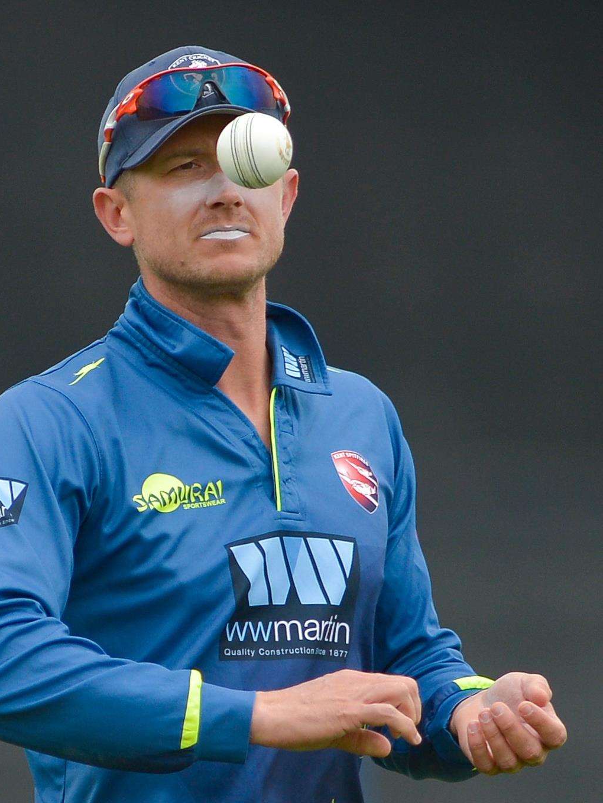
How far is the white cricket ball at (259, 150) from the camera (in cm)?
1645.3
